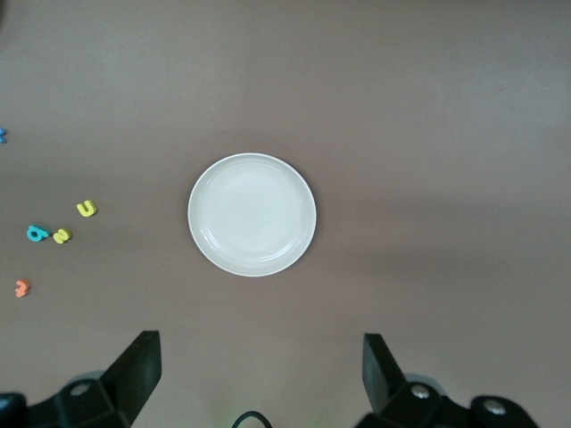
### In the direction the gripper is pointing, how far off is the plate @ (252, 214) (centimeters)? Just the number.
39.8

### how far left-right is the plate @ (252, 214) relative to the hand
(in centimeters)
left by 4.2

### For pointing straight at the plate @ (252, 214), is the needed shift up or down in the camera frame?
up

